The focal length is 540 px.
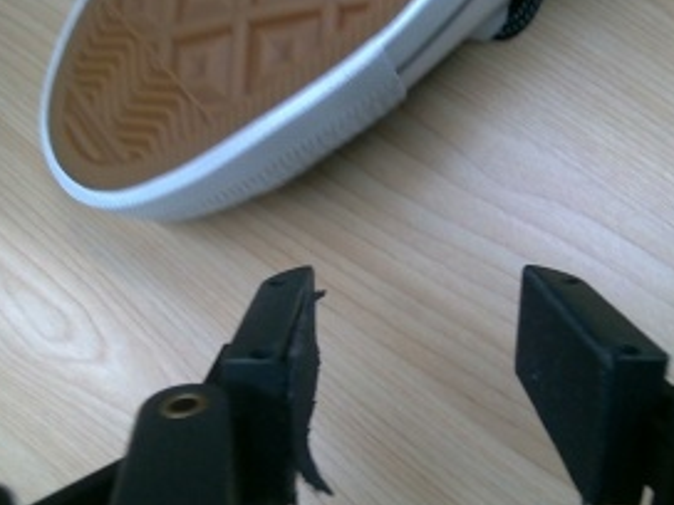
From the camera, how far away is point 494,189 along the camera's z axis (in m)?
0.18

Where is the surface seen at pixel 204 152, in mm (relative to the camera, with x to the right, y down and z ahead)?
(-32, -25, 136)

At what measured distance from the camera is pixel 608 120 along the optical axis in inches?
7.07

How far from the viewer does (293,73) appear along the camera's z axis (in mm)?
129

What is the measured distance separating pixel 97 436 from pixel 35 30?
151 mm

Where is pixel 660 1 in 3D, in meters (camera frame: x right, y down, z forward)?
(0.117, -0.091, 0.189)

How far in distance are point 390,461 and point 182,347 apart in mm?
75

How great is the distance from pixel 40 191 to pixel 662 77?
220 millimetres

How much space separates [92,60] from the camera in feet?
0.52

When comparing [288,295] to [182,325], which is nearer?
[288,295]

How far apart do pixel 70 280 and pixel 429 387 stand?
12.4 centimetres

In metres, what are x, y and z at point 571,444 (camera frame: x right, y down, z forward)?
(0.036, 0.030, 0.080)

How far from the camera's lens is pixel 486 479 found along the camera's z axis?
0.15m

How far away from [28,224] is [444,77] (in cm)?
15.3

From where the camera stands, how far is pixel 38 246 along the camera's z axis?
7.45 inches

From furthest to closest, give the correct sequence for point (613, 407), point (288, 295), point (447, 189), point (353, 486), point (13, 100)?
point (13, 100), point (447, 189), point (353, 486), point (288, 295), point (613, 407)

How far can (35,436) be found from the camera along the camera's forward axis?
173 millimetres

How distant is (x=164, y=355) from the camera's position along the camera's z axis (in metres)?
0.17

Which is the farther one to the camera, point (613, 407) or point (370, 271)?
point (370, 271)

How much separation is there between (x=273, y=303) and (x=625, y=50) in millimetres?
168

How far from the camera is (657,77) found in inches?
7.15

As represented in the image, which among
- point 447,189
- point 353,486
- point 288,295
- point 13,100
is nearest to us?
point 288,295

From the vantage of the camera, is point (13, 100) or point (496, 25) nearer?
point (496, 25)
